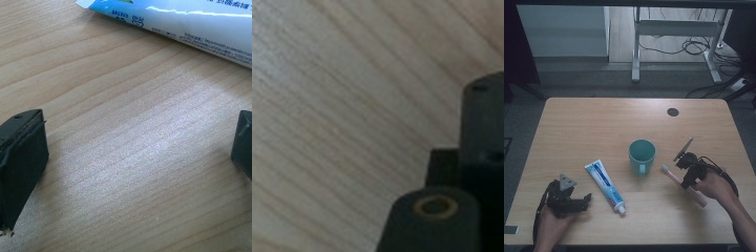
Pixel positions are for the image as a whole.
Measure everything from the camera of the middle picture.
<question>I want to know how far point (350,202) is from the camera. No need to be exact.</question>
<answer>0.13 m</answer>
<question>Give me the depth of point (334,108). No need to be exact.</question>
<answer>0.13 m</answer>
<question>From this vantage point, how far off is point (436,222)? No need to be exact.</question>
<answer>0.07 m</answer>
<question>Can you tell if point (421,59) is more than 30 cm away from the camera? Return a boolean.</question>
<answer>false</answer>
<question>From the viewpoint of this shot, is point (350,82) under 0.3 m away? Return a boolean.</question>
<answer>true</answer>
